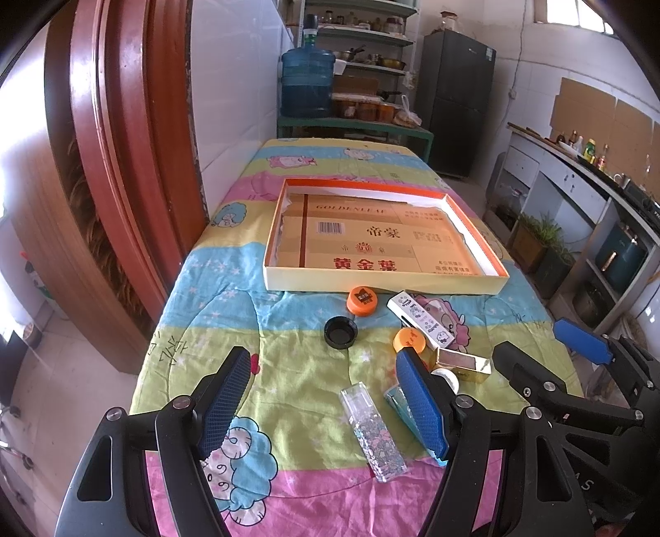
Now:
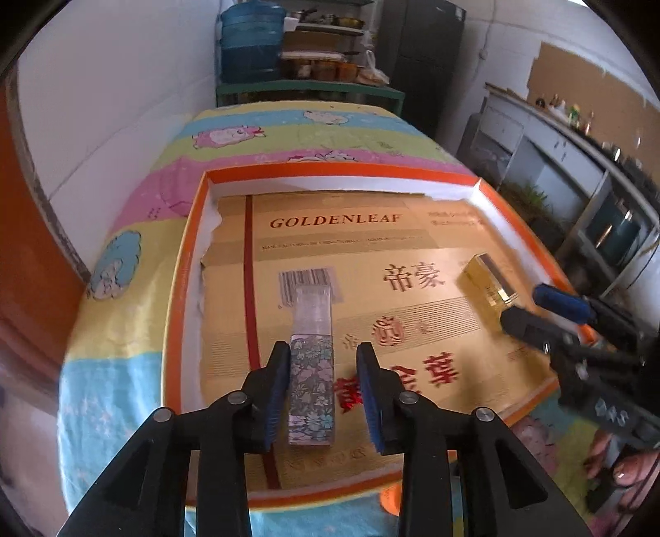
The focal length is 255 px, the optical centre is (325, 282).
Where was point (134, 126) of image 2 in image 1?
[235, 145]
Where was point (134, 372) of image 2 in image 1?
[244, 250]
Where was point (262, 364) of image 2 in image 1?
[305, 249]
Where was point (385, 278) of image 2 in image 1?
[367, 230]
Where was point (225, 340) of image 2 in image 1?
[291, 241]
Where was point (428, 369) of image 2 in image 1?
[380, 264]
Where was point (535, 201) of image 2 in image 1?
[549, 233]
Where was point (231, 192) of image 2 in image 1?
[296, 192]
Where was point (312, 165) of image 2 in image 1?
[340, 181]
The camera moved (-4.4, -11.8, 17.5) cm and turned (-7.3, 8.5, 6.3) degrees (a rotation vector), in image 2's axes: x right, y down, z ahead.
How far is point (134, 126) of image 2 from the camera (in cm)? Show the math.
Same point in image 1: (235, 145)
Lens distortion: too large to triangulate
Depth ≈ 20.8 cm
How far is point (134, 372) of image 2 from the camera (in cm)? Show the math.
Same point in image 1: (244, 250)
Lens distortion: too large to triangulate
Depth ≈ 10.9 cm
